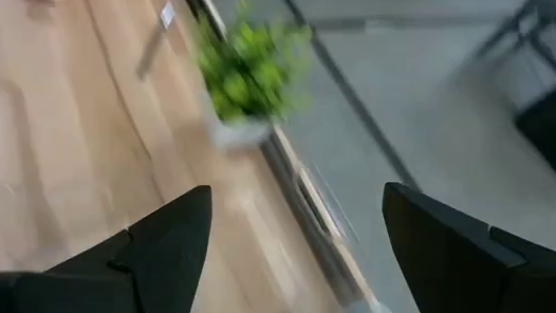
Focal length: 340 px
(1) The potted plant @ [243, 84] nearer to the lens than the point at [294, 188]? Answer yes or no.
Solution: Yes
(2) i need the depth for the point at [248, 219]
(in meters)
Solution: 0.374 m
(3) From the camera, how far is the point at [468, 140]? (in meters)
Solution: 1.946 m
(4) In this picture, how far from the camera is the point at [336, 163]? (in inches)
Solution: 61.7 in
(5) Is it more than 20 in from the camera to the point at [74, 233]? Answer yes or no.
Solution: No
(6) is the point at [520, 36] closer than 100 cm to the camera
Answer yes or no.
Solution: No
